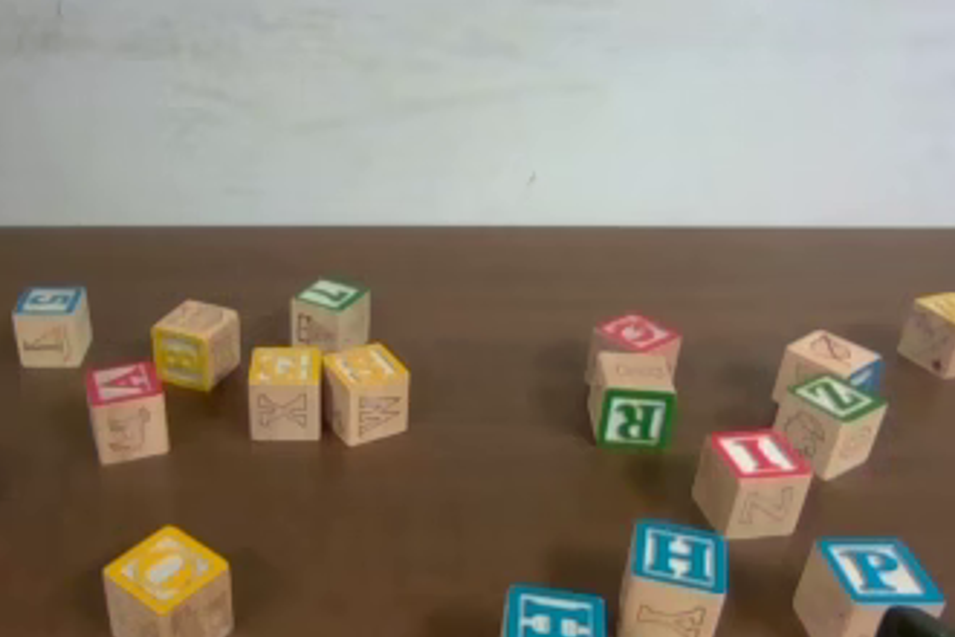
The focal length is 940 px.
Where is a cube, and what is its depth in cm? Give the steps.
Position in the image: (866, 577)
Edge pixels: (805, 627), (910, 556)
Size in the image = sqrt((910 - 805)^2 + (627 - 556)^2) = 127 px
Actual size ≈ 4.1 cm
Distance from the camera = focal length * actual size / size in the image = 940 * 4.1 / 127 = 30.3 cm
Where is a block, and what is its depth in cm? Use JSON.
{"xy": [163, 580], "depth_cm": 30.1}
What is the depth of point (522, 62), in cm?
57.5
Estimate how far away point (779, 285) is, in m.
0.558
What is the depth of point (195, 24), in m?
0.561
